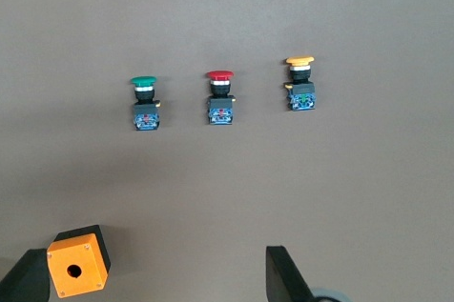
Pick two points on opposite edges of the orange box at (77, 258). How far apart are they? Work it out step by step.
Real size ≈ 9.5 cm
Opposite edges: (72, 231), (85, 292)
Apparent size = √((85 − 72)² + (292 − 231)²) = 62 px
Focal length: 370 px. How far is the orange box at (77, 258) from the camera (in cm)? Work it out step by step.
Distance = focal length × real size ÷ apparent size = 370 × 9.5 ÷ 62 = 56.7 cm
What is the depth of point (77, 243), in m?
0.548
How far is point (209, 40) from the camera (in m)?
0.549
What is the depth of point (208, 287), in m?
0.620
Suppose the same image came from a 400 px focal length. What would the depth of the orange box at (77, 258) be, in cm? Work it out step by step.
Distance = focal length × real size ÷ apparent size = 400 × 9.5 ÷ 62 = 61.3 cm
